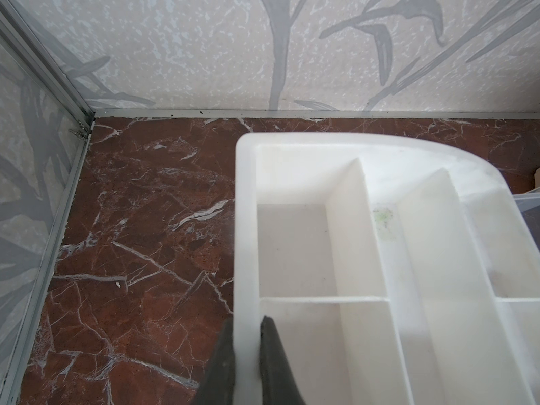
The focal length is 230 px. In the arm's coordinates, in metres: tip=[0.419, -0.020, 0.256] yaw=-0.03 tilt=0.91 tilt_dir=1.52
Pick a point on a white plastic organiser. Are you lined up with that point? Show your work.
White plastic organiser: pixel (366, 217)
Spot straight below the gripper: (249, 329)
Error right in the picture ≈ 0.070 m
Error up in the picture ≈ 0.054 m
Picture right, in the arm's axes = (cos(yaw), sin(yaw)) = (cos(-0.03), sin(-0.03)) = (1.000, -0.030)
Picture up, in the arm's axes = (-sin(yaw), cos(yaw)) = (0.030, 1.000)
Move = error right × picture right + error up × picture up = 0.070 × (1.000, -0.030) + 0.054 × (0.030, 1.000) = (0.072, 0.052) m
Target = tip + move = (0.419, -0.020) + (0.072, 0.052) = (0.491, 0.032) m
Distance to move = √(0.072² + 0.052²) = 0.089 m
Lined up (within 0.02 m)? 0.089 ≥ 0.02, so no
